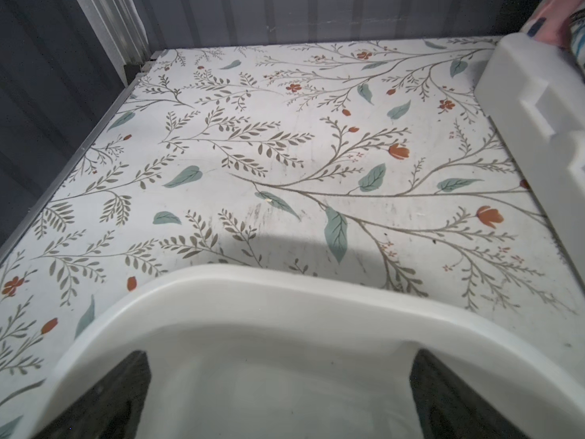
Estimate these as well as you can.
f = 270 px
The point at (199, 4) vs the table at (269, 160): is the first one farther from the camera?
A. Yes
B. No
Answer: A. Yes
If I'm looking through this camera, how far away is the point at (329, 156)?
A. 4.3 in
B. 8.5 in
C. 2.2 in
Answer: B. 8.5 in
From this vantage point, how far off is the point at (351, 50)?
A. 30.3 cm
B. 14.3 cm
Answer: A. 30.3 cm
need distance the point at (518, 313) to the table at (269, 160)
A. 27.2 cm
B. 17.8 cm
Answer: B. 17.8 cm
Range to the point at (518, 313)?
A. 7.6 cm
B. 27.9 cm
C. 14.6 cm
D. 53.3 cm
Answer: C. 14.6 cm
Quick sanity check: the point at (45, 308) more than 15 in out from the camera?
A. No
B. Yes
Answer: A. No
